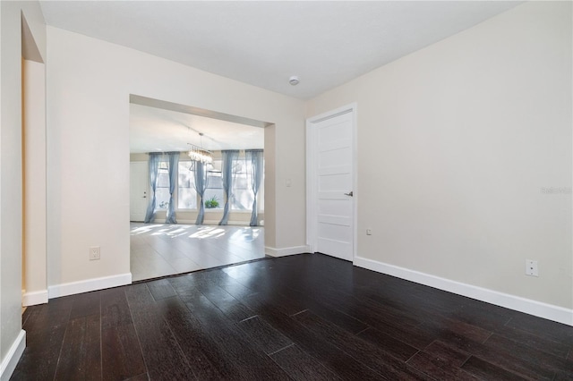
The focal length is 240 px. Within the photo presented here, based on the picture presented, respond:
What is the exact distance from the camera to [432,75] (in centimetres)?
247

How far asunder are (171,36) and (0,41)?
140cm

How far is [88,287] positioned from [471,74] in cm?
404

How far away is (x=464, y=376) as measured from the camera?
4.04 ft

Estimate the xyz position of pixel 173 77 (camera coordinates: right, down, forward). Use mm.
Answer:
(-1297, -1297, 2805)

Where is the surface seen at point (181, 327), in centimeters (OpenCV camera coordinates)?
(-72, 94, 168)

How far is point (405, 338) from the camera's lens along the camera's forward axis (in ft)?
5.13

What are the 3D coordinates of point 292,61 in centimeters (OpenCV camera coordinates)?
(7, -147, 278)

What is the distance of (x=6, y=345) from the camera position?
122cm

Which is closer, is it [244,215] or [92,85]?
[92,85]

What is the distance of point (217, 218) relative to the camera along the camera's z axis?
26.5 ft

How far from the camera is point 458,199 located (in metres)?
2.29

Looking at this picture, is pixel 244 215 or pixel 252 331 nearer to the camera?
pixel 252 331

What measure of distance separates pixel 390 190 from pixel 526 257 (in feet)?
4.11

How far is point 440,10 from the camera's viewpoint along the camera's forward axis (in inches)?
79.0

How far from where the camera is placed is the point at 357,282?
259 cm

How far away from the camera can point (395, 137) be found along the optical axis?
110 inches

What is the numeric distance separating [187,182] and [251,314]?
733cm

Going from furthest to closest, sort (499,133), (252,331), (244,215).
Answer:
(244,215), (499,133), (252,331)

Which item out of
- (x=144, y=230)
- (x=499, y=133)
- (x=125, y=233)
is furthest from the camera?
(x=144, y=230)

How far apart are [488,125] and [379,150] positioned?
105 centimetres

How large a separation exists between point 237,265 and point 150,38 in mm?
2667

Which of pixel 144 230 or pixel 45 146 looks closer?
pixel 45 146
